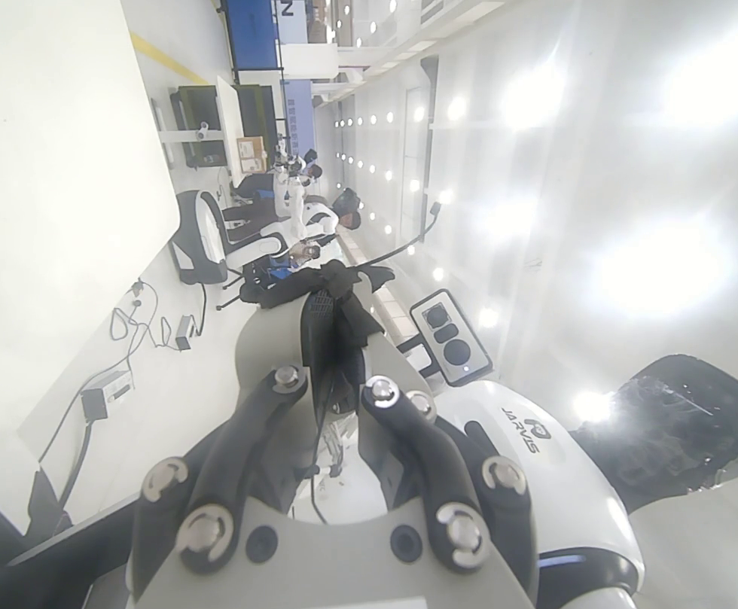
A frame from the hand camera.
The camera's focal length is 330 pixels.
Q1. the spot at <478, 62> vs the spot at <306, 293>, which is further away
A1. spot at <478, 62>

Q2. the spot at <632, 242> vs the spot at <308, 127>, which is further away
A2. spot at <308, 127>

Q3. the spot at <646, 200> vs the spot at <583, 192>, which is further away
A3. spot at <583, 192>

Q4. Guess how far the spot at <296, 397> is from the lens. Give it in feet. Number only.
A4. 0.3

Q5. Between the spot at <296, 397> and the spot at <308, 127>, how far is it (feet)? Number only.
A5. 22.7

